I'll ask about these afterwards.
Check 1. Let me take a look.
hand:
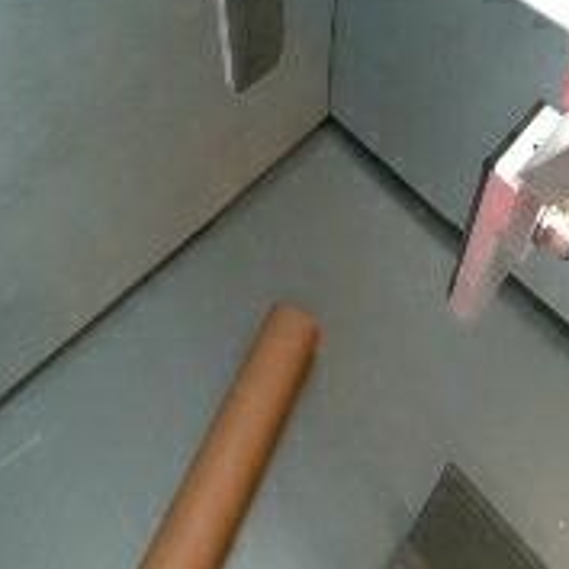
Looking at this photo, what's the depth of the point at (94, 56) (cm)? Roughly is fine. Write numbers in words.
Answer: Thirty-two centimetres.
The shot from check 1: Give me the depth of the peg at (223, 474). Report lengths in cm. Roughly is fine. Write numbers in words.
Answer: Twenty-seven centimetres.
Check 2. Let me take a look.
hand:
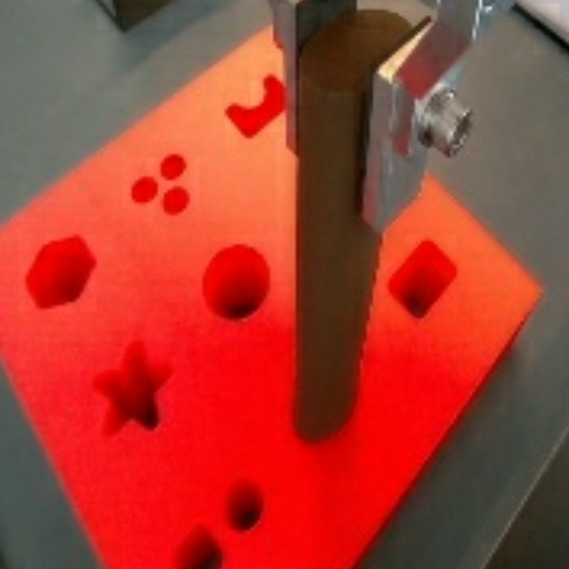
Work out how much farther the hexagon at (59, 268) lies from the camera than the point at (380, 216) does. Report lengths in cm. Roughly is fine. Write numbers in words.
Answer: Seventeen centimetres.
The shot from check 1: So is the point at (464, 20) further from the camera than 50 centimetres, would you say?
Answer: No.
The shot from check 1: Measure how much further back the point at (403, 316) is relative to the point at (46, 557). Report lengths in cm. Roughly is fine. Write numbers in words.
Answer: Five centimetres.
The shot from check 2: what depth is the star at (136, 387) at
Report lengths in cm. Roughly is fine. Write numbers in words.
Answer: Twenty-seven centimetres.
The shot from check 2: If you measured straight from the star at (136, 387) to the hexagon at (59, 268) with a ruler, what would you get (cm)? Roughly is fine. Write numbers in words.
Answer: Eight centimetres.
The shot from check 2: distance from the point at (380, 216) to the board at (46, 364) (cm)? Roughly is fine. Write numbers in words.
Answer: Twenty centimetres.
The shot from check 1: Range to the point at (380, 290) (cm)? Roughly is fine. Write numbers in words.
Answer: Thirty-four centimetres.
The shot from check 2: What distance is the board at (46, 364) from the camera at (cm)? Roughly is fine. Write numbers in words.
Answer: Twenty-six centimetres.
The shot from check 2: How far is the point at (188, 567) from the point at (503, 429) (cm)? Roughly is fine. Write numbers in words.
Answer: Eighteen centimetres.
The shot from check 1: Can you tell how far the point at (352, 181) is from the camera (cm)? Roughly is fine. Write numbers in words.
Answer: Thirty-nine centimetres.
